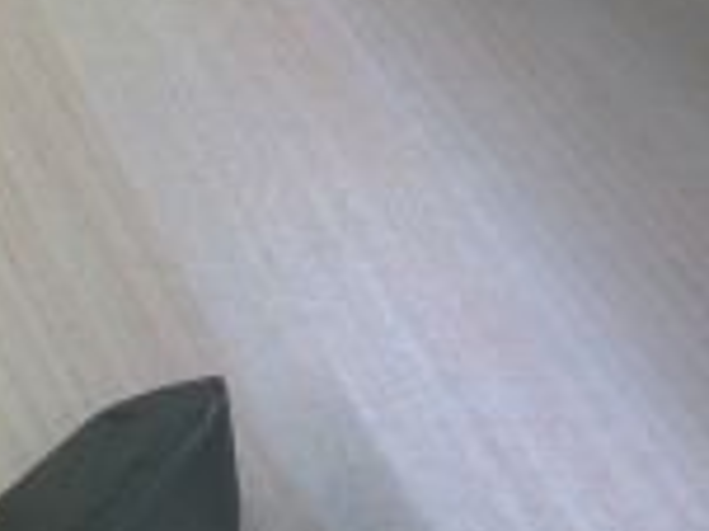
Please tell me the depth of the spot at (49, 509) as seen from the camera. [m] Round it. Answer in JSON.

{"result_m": 0.07}

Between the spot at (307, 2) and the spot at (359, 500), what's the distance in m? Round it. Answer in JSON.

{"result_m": 0.08}

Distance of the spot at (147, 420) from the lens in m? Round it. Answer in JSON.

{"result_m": 0.09}

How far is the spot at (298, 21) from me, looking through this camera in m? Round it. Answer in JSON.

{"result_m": 0.15}

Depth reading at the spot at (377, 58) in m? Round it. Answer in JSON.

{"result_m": 0.14}

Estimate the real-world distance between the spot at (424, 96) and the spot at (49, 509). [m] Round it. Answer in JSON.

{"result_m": 0.08}

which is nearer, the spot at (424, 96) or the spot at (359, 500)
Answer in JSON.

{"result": "spot at (359, 500)"}

